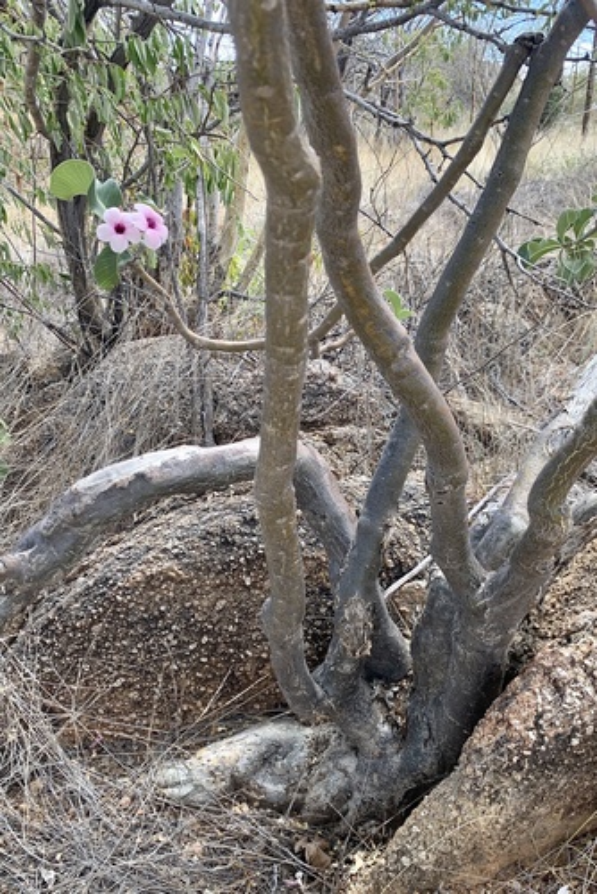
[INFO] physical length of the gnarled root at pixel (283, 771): 0.33 m
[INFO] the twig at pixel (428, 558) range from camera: 1.73 m
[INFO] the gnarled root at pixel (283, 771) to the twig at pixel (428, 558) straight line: 0.37 m
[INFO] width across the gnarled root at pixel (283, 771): 0.13 m
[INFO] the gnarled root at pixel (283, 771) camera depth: 1.65 m
